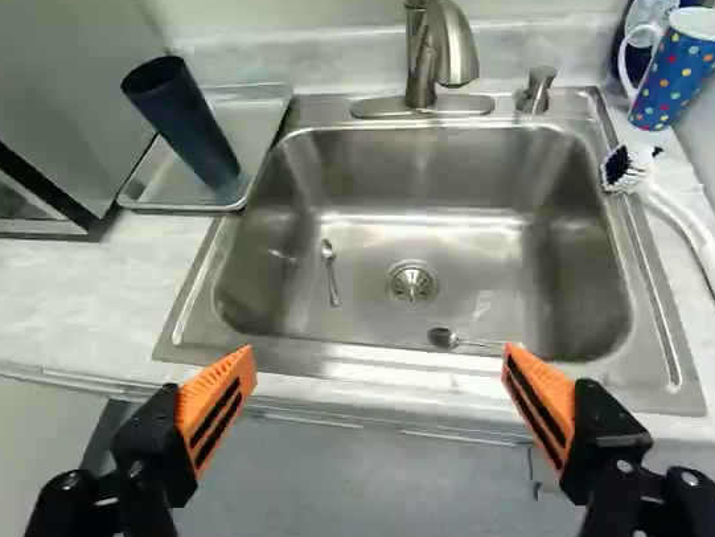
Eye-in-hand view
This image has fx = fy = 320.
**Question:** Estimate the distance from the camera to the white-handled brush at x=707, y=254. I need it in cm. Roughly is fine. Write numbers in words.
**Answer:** Thirty-five centimetres.

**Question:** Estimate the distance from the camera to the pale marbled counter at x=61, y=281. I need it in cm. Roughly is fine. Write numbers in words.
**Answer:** Fifty centimetres.

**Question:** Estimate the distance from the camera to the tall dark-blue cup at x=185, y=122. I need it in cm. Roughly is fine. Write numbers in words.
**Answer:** Forty-five centimetres.

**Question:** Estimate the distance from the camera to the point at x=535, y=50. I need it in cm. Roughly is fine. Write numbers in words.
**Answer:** Fifty-five centimetres.

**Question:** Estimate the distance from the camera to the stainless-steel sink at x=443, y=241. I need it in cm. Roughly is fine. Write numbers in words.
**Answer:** Sixty-eight centimetres.

